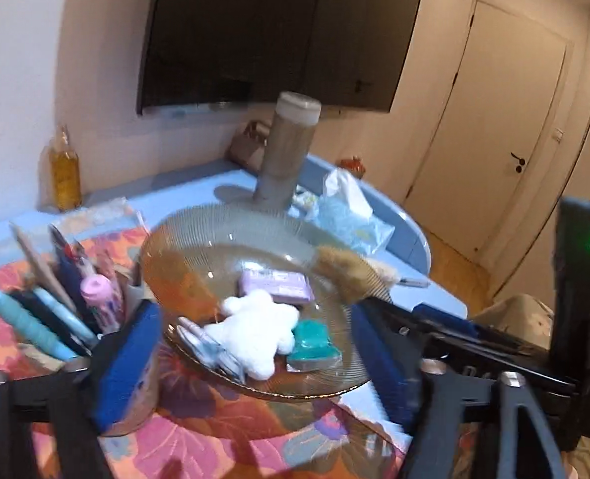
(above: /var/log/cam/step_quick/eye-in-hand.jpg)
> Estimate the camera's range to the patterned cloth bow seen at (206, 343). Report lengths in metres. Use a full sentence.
The patterned cloth bow seen at (206, 343) sits 0.208m from the camera.
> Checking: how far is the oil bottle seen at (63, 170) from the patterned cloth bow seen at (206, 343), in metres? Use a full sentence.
The 3D distance between the oil bottle seen at (63, 170) and the patterned cloth bow seen at (206, 343) comes to 0.334m.
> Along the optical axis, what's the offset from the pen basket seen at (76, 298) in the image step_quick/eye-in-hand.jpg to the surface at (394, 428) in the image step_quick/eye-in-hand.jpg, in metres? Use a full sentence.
From the camera, the surface at (394, 428) in the image step_quick/eye-in-hand.jpg is more distant than the pen basket seen at (76, 298) in the image step_quick/eye-in-hand.jpg by 0.119m.
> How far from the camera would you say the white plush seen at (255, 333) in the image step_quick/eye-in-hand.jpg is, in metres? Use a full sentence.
The z-distance from the camera to the white plush seen at (255, 333) in the image step_quick/eye-in-hand.jpg is 0.266m.
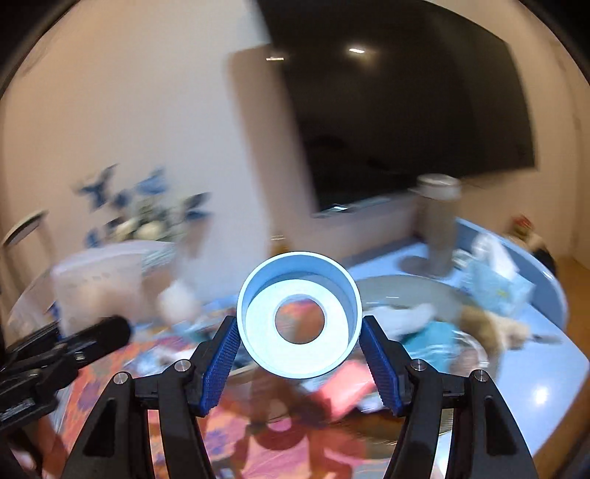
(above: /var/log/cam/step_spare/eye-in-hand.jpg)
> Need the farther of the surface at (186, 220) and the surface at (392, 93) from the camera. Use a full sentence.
When the surface at (186, 220) and the surface at (392, 93) are compared by camera distance, the farther is the surface at (186, 220).
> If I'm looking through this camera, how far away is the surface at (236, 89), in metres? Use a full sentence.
The estimated depth of the surface at (236, 89) from the camera is 0.371m.
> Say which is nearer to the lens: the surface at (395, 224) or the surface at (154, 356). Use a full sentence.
Depth-wise, of the surface at (395, 224) and the surface at (154, 356), the nearer is the surface at (154, 356).
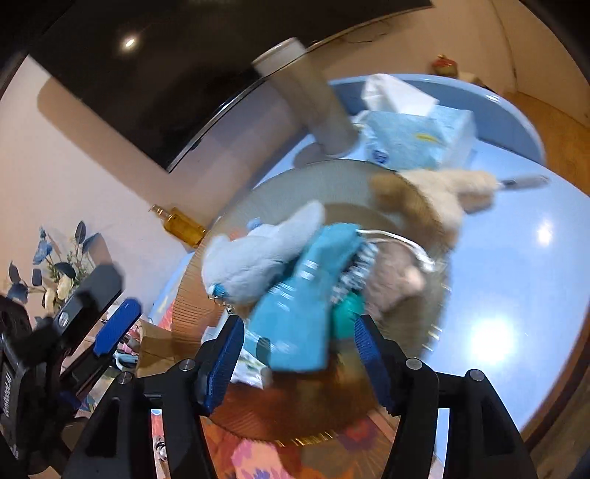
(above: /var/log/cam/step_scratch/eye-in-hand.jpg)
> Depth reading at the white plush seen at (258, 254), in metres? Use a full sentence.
Relative to the camera, the white plush seen at (258, 254) sits at a depth of 0.188m.
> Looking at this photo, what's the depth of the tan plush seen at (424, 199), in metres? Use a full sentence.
The camera sees the tan plush seen at (424, 199) at a depth of 0.150m.
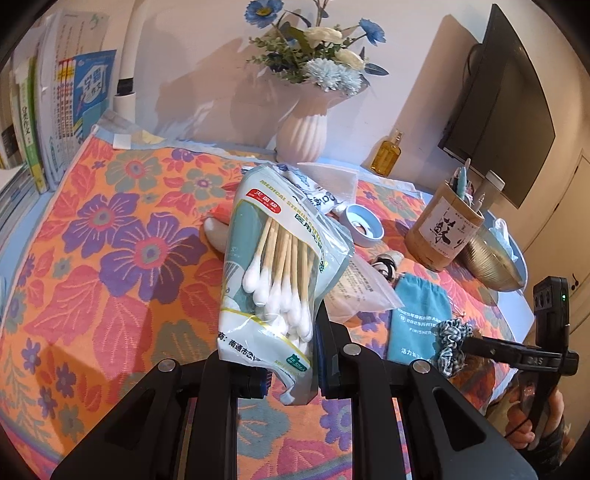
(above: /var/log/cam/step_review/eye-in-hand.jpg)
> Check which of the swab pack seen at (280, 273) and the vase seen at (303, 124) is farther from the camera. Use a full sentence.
Between the vase seen at (303, 124) and the swab pack seen at (280, 273), the one that lies farther from the camera is the vase.
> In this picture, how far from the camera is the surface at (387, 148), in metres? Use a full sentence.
The camera's distance to the surface at (387, 148) comes out to 0.535m.
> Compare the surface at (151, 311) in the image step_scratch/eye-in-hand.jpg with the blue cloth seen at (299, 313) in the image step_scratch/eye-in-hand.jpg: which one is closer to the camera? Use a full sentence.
Comparing the surface at (151, 311) in the image step_scratch/eye-in-hand.jpg with the blue cloth seen at (299, 313) in the image step_scratch/eye-in-hand.jpg, the nearer to the camera is the blue cloth seen at (299, 313) in the image step_scratch/eye-in-hand.jpg.
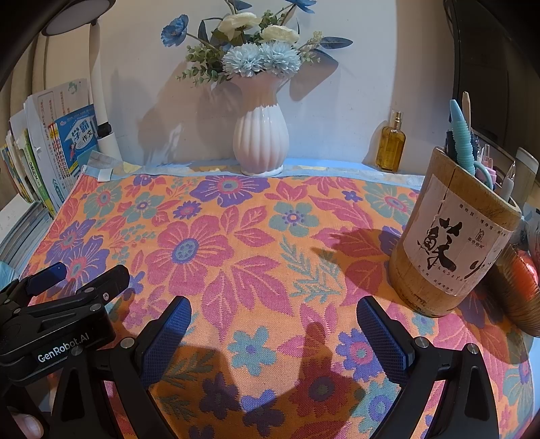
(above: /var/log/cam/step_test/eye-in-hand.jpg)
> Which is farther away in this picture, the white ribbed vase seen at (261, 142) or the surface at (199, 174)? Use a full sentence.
Comparing how far the white ribbed vase seen at (261, 142) and the surface at (199, 174) are from the camera, the farther is the surface at (199, 174).
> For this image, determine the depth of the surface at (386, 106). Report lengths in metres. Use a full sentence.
From the look of it, the surface at (386, 106) is 0.319m from the camera.
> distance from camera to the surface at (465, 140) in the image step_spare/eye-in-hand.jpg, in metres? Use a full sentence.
Relative to the camera, the surface at (465, 140) in the image step_spare/eye-in-hand.jpg sits at a depth of 0.395m.
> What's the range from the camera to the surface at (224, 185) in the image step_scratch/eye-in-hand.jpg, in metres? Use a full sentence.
From the look of it, the surface at (224, 185) in the image step_scratch/eye-in-hand.jpg is 0.466m from the camera.
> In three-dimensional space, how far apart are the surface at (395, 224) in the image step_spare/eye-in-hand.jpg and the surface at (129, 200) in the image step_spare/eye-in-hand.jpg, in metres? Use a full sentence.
The surface at (395, 224) in the image step_spare/eye-in-hand.jpg and the surface at (129, 200) in the image step_spare/eye-in-hand.jpg are 0.669m apart.
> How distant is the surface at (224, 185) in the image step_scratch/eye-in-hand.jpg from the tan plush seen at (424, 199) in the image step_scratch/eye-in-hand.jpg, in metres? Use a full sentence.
The actual distance between the tan plush seen at (424, 199) in the image step_scratch/eye-in-hand.jpg and the surface at (224, 185) in the image step_scratch/eye-in-hand.jpg is close to 0.426m.
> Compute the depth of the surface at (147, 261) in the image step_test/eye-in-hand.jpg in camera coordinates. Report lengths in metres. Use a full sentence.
The camera is separated from the surface at (147, 261) in the image step_test/eye-in-hand.jpg by 0.192m.
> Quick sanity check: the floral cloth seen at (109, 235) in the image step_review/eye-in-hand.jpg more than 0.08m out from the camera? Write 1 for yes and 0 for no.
1
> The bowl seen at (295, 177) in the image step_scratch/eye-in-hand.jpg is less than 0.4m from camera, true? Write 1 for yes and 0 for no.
1
